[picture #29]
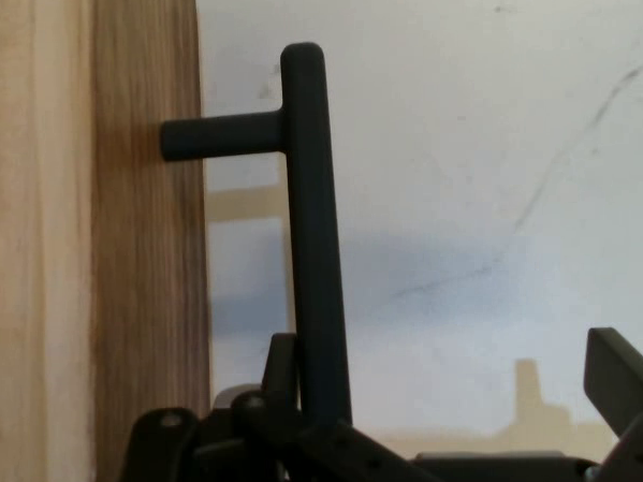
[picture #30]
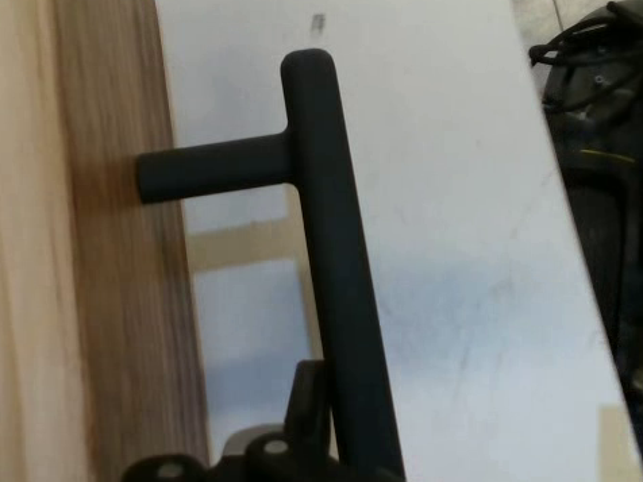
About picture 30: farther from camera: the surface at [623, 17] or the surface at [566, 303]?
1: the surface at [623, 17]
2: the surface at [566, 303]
1
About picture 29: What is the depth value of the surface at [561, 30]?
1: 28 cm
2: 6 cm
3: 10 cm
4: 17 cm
1
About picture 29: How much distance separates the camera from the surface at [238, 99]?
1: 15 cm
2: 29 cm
2
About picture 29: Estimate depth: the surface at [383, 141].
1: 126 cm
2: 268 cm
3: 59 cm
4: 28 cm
4
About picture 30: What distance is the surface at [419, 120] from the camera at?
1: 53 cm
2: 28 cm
2
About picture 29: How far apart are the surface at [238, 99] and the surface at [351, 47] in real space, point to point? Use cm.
6 cm.
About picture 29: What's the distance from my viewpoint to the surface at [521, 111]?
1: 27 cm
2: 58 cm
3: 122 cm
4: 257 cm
1
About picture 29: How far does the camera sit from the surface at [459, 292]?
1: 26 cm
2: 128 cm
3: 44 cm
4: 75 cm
1
